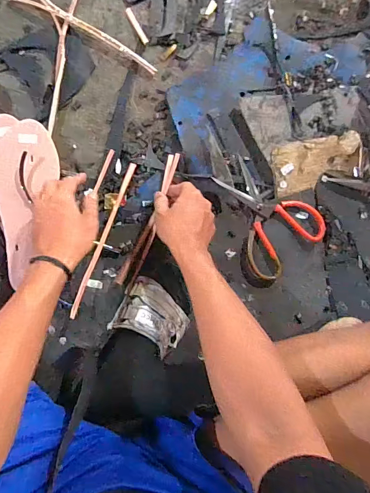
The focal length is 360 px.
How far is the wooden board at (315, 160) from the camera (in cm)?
60.2
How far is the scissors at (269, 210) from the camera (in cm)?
58.1
